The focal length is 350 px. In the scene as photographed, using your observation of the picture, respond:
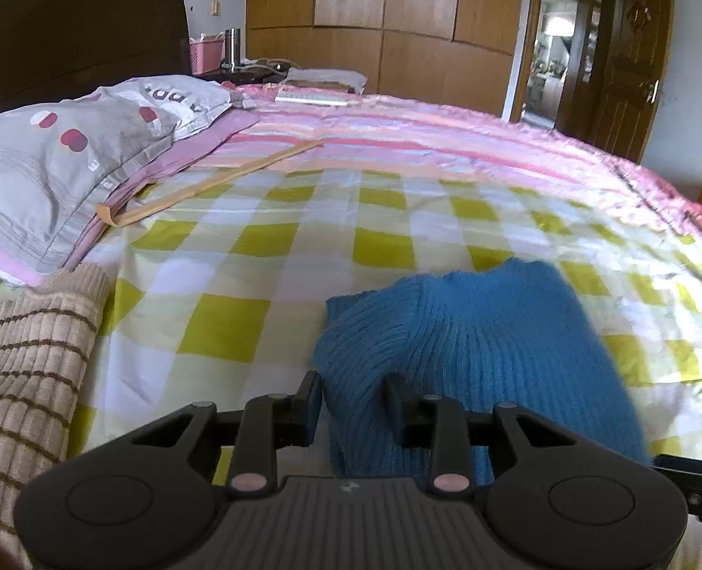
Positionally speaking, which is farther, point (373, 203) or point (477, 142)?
point (477, 142)

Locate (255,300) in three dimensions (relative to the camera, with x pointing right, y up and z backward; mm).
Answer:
(-70, -11, -249)

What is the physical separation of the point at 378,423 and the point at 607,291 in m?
0.32

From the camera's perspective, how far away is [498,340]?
162 mm

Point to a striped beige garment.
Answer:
(27, 363)

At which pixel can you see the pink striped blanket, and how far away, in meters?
(416, 132), 0.703 meters

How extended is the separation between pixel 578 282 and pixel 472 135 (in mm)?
567

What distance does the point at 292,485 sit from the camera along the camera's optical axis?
5.7cm

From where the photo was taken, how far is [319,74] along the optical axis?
1258 millimetres

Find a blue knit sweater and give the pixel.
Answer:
[476, 349]

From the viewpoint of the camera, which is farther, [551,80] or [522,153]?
[551,80]

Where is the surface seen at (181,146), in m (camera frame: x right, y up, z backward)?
(-0.286, 0.237, -0.502)

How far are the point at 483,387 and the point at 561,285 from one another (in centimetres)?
11.9

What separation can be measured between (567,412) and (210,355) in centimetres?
20.9

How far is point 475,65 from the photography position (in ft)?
5.74

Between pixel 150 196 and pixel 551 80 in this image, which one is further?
pixel 551 80

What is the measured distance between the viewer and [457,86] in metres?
1.86

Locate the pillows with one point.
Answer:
[60, 165]

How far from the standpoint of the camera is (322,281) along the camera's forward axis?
271 millimetres

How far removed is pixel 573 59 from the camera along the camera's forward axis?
113.79 inches

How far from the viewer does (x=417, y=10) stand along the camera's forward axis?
155.8 cm
